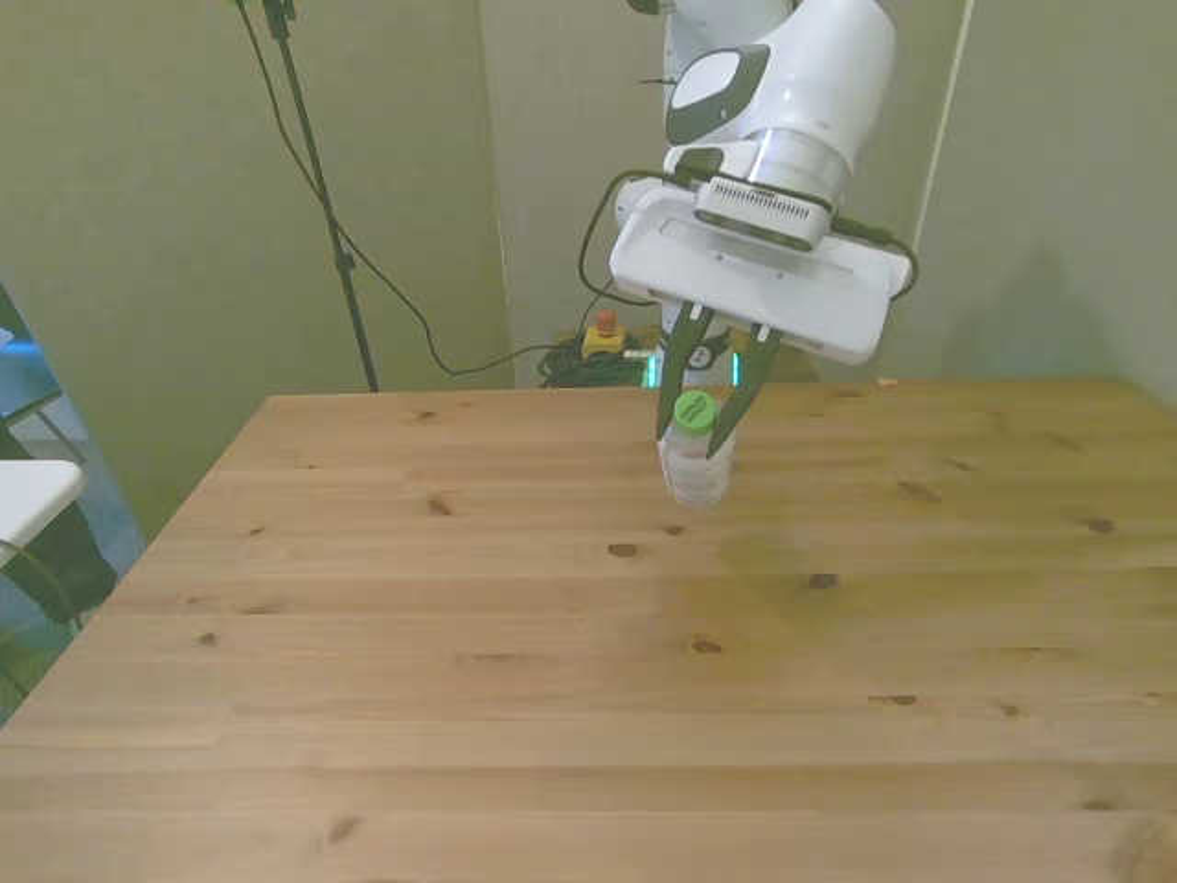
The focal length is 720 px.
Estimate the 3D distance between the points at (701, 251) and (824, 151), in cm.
10.4
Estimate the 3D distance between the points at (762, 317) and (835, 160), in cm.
11.7
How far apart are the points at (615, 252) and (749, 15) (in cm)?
33.4
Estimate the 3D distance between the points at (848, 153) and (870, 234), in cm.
5.8
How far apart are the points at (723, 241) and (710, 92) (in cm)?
12.3
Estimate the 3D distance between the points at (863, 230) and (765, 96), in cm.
12.1
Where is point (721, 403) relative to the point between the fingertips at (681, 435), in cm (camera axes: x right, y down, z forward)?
2.7, -2.2, -1.4
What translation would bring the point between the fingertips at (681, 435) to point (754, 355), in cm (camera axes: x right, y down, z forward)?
5.0, -5.5, -1.3
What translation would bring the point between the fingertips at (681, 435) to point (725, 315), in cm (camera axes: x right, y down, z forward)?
3.5, -8.9, 2.0
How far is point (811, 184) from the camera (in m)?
0.490
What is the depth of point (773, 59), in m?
0.528
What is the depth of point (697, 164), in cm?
51.7
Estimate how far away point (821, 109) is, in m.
0.496
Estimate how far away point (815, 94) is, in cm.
49.7
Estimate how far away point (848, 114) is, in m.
0.501
